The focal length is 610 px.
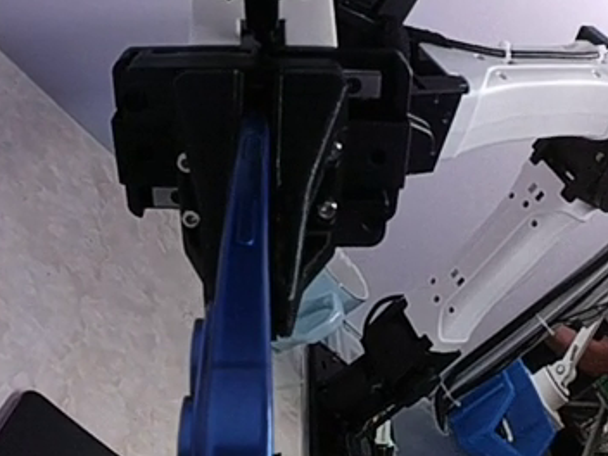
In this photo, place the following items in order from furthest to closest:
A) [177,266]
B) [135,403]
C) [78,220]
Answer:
[177,266] → [78,220] → [135,403]

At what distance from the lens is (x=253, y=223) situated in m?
0.107

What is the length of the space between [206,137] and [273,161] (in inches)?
0.95

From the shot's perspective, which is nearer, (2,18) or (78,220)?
(78,220)

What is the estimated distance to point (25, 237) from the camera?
440 millimetres

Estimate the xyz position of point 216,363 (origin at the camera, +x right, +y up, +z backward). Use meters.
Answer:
(-0.011, -0.017, -0.074)

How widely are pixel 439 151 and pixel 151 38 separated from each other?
1.506 feet

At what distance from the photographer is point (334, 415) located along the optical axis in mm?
611

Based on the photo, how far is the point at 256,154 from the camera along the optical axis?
14.0 centimetres

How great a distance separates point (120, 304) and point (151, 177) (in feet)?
1.019

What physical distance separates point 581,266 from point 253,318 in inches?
32.97

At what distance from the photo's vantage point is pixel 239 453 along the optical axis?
6.4 centimetres

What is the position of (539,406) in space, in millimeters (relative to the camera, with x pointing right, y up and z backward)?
(394, -297, -937)

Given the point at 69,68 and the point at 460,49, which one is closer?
the point at 460,49

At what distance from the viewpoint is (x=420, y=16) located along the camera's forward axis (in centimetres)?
67.0

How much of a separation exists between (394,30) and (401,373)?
0.384 m

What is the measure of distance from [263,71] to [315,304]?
1.406 ft

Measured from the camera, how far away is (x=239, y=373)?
7.3 cm

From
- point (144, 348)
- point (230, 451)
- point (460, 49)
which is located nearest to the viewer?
point (230, 451)

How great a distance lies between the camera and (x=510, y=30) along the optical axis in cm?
67.6

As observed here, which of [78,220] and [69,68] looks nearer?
[78,220]

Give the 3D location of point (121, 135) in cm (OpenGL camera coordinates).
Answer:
(-6.0, 3.0, -19.3)

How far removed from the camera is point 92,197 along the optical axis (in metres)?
0.557
